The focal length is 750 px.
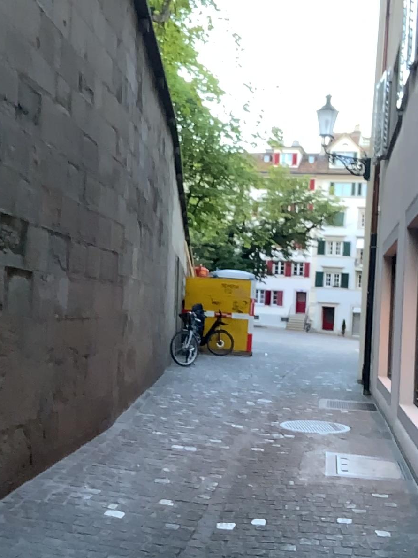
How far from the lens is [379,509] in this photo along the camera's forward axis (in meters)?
4.64

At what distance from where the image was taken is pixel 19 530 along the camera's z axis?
388 cm

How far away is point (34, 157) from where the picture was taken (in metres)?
4.86

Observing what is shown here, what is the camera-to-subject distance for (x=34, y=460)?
5032mm

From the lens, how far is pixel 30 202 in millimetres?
4848

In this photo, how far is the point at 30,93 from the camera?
4.72 metres

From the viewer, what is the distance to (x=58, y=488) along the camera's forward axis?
472 centimetres

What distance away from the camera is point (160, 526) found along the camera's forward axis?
4139mm

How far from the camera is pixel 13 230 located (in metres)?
4.56
